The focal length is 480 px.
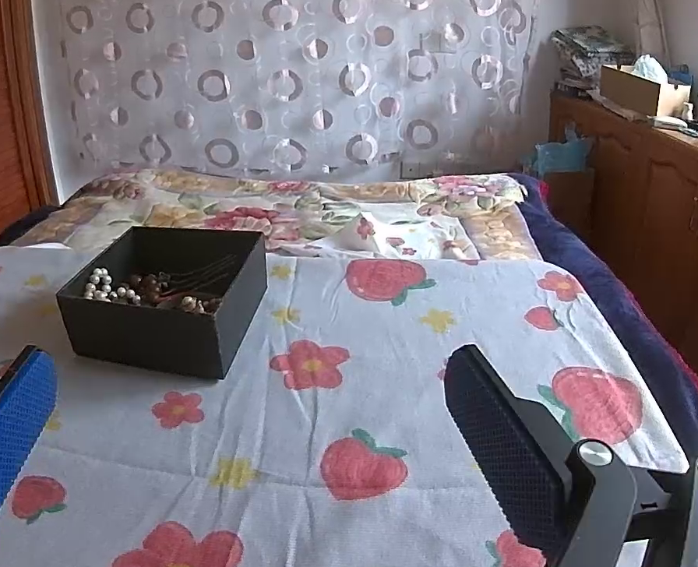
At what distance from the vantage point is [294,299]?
16.37 inches

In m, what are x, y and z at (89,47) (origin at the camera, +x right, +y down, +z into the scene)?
(-1.188, -1.095, 1.807)

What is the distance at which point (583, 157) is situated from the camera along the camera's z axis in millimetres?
1745

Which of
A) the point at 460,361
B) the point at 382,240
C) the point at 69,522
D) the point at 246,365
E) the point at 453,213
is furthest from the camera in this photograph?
the point at 453,213

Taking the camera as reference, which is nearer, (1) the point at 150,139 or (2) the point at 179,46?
(2) the point at 179,46

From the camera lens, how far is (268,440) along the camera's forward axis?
0.912 feet

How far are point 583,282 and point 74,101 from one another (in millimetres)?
2248

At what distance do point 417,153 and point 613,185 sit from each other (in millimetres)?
921

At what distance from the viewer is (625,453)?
0.848 ft

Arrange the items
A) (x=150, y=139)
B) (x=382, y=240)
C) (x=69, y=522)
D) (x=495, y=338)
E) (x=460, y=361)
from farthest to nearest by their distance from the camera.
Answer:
(x=150, y=139), (x=382, y=240), (x=495, y=338), (x=69, y=522), (x=460, y=361)

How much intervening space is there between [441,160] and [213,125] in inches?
42.05

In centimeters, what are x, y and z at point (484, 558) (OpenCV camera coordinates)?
(7.5, 13.9, 20.9)

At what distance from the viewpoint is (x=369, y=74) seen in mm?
1978

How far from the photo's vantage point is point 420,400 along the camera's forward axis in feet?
1.025

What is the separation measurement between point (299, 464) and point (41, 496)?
5.93 inches

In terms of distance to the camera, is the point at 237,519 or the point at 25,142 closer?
the point at 237,519

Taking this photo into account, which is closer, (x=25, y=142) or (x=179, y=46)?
(x=25, y=142)

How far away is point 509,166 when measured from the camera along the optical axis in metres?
2.174

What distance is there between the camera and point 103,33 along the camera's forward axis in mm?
1786

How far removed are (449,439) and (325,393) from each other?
8.9 centimetres

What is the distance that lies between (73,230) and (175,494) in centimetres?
104.8

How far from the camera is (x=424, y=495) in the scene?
9.67 inches

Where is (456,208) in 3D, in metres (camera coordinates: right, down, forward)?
(0.301, -0.198, 1.294)
